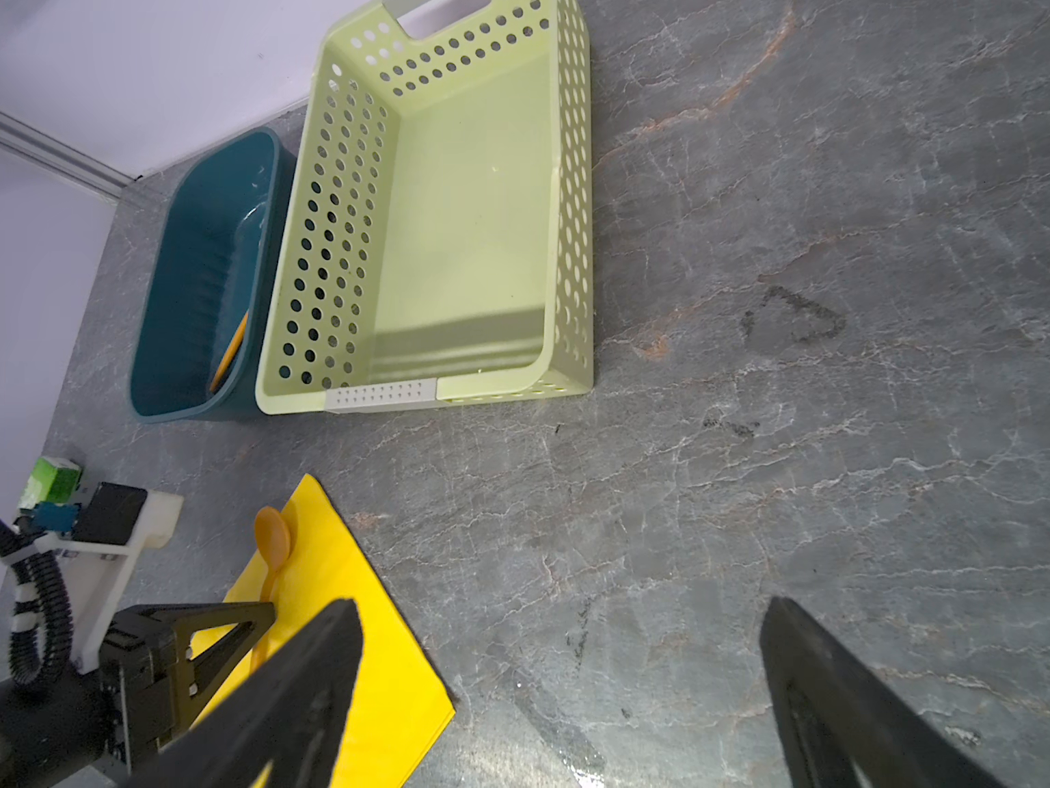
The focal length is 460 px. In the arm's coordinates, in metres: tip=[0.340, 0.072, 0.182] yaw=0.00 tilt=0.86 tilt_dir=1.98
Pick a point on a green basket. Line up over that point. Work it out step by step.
Green basket: at (351, 252)
Going straight down, the gripper lands at: (691, 559)
Error right in the image ≈ -0.237 m
Error up in the image ≈ 0.209 m
Image right, in the arm's axes = (cos(yaw), sin(yaw)) = (cos(0.00), sin(0.00)) = (1.000, 0.000)
Image up, in the arm's axes = (-sin(yaw), cos(yaw)) = (0.000, 1.000)
Move = error right × image right + error up × image up = -0.237 × (1.000, 0.000) + 0.209 × (0.000, 1.000) = (-0.237, 0.209) m
Goal = tip + move = (0.340, 0.072) + (-0.237, 0.209) = (0.103, 0.281) m
Distance to move = √((-0.237)² + 0.209²) = 0.316 m
Lined up before moving (within 0.02 m)? 0.316 ≥ 0.02, so no
